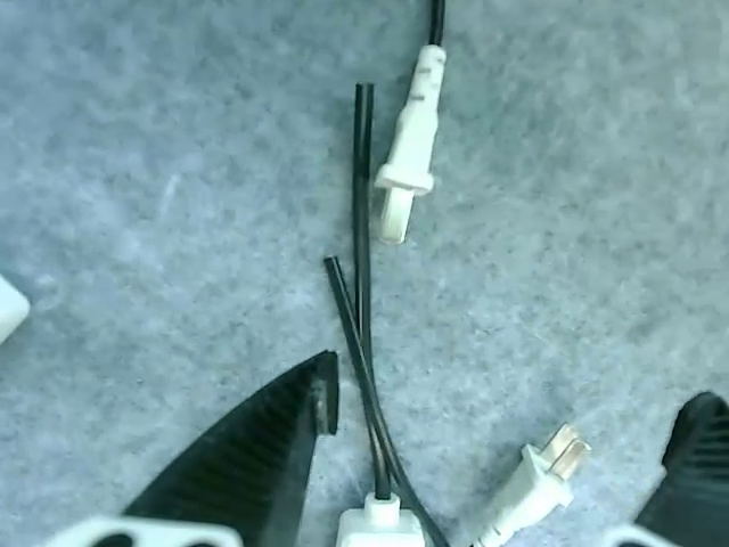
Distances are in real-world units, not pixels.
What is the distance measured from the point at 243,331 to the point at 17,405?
73mm

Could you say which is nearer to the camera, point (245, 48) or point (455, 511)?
point (245, 48)

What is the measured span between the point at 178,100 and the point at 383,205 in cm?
6.5

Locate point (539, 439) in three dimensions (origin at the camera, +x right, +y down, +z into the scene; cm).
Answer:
(6.0, 6.1, 19.1)

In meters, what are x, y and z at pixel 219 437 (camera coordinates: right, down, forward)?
(-0.029, 0.030, 0.096)

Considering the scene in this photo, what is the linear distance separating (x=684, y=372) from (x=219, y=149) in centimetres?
18.2

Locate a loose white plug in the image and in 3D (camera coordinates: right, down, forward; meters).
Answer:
[409,141], at (0.009, -0.037, 0.144)

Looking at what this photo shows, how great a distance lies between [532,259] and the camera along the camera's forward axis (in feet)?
0.57

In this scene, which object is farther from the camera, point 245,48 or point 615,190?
point 615,190

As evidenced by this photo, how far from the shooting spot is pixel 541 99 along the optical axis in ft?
0.53

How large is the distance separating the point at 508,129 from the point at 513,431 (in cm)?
10.7

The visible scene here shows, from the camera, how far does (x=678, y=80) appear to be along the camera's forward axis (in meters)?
0.17

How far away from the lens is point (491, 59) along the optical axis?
158 mm

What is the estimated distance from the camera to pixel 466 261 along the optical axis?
171 millimetres

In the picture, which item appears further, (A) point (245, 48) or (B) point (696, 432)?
(A) point (245, 48)

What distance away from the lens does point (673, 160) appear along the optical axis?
17.4 centimetres

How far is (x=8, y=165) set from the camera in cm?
14.4

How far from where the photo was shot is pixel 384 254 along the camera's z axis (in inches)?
6.55
